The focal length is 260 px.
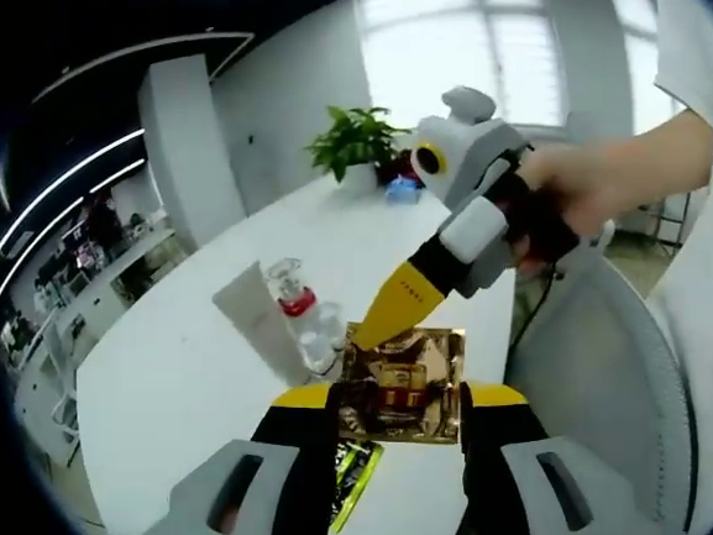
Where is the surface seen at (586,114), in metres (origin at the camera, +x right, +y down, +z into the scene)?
(1.722, -1.237, 1.160)

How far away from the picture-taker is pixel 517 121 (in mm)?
1584

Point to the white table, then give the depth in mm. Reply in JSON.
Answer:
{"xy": [181, 388], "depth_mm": 359}

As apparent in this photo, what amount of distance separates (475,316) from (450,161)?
270 millimetres

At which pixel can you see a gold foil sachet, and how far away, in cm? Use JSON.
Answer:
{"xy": [405, 366], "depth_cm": 12.5}

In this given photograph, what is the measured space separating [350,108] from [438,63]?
924mm

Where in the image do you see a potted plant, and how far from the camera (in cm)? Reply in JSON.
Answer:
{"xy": [356, 141], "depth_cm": 92.1}

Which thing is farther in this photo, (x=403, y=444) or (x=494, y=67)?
(x=494, y=67)

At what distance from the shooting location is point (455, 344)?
124 mm

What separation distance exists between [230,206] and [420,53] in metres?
2.49

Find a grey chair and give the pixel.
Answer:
[588,376]

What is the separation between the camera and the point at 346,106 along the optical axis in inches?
85.65

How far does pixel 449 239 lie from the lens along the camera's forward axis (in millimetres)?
117

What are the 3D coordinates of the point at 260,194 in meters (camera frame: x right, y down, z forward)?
(-1.297, -0.955, 3.219)

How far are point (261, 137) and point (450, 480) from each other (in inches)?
132.34

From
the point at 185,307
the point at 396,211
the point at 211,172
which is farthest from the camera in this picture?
the point at 211,172

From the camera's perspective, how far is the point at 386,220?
73.8 cm

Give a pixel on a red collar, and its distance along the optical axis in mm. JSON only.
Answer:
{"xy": [300, 305], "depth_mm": 269}

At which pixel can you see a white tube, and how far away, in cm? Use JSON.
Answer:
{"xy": [245, 316], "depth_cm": 22.6}

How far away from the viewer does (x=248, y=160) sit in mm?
2986

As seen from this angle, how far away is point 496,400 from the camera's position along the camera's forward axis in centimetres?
7.7

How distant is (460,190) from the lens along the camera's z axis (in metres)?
0.17

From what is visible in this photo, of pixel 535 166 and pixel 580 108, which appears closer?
pixel 535 166
